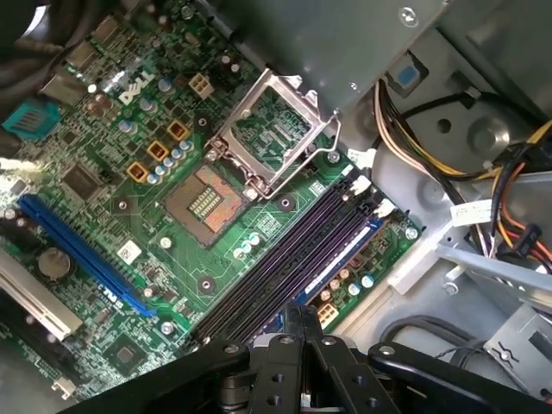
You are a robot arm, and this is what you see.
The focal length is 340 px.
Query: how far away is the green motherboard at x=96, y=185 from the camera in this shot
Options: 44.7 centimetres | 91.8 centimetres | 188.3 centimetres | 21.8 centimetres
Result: 21.8 centimetres
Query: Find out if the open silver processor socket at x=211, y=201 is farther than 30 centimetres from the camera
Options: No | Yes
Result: No
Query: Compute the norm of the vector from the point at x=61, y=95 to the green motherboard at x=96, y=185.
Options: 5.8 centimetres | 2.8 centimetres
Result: 5.8 centimetres
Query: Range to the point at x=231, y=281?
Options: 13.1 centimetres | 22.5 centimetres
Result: 22.5 centimetres
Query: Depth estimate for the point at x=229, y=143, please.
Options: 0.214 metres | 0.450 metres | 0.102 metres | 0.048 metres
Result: 0.214 metres
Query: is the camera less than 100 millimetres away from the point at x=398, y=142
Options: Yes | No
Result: No
